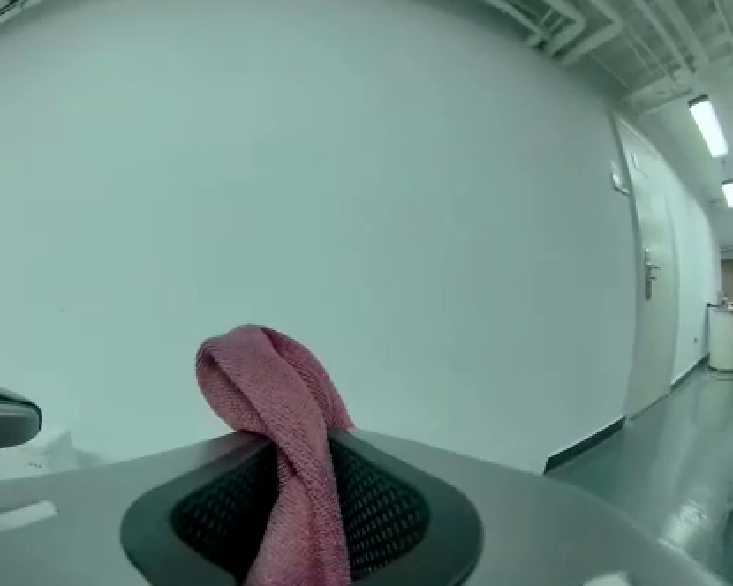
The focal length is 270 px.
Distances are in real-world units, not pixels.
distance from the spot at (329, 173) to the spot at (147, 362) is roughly 77 cm
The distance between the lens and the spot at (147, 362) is 57 cm.
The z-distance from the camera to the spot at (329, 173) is 76 cm.
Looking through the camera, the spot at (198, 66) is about 62 cm away.
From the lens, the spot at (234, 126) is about 67 cm away.
